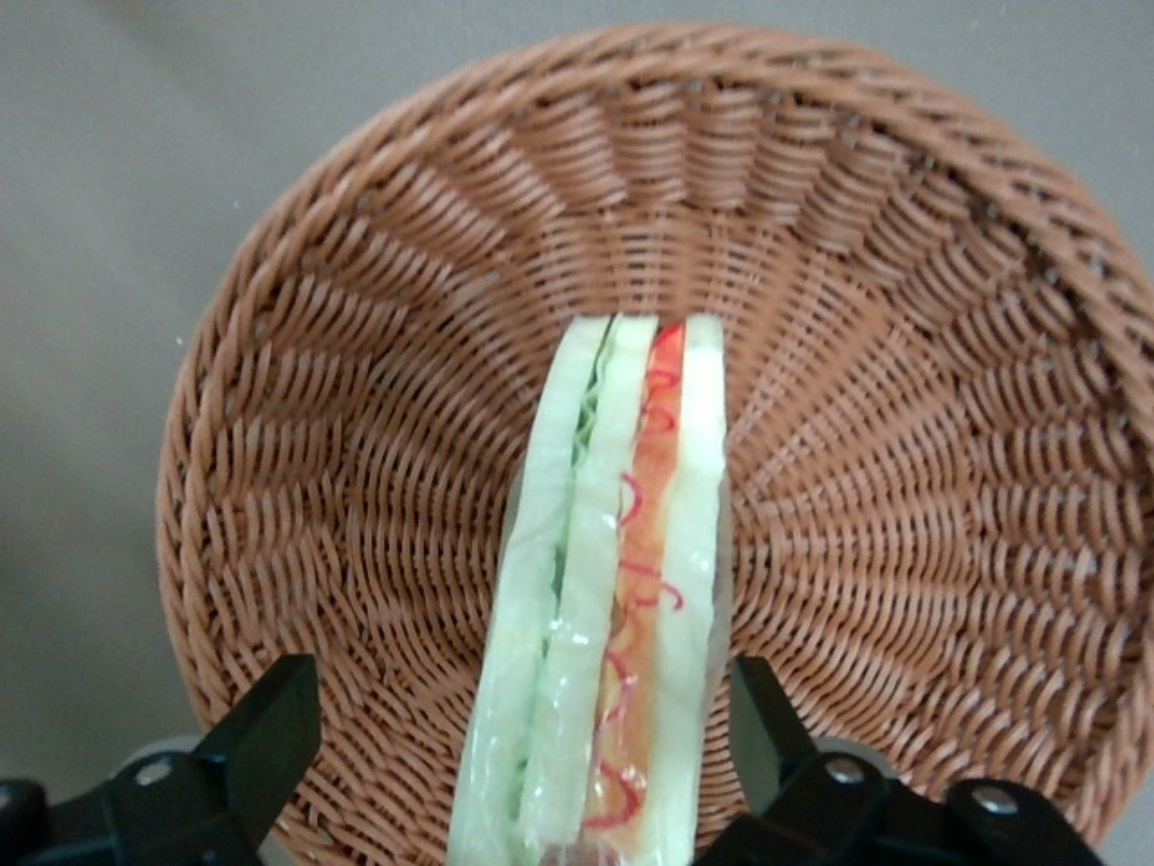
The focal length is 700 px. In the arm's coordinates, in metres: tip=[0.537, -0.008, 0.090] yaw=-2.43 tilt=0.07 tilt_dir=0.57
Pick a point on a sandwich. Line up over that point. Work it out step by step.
Sandwich: pixel (613, 596)
Going straight down, the gripper lands at: (530, 666)
Gap right in the picture: about 0.019 m
Gap up in the picture: about 0.019 m
Picture right, in the arm's axes = (cos(yaw), sin(yaw)) = (cos(-2.43), sin(-2.43)) = (-0.757, -0.653)
Picture up, in the arm's axes = (-sin(yaw), cos(yaw)) = (0.653, -0.757)
Move = gap right * picture right + gap up * picture up = 0.019 * (-0.757, -0.653) + 0.019 * (0.653, -0.757) = (-0.002, -0.027) m
Target = tip + move = (0.537, -0.008) + (-0.002, -0.027) = (0.535, -0.035) m
Distance to move = sqrt((-0.002)^2 + (-0.027)^2) = 0.027 m
Already lined up (within 0.02 m)? 0.027 >= 0.02, so no
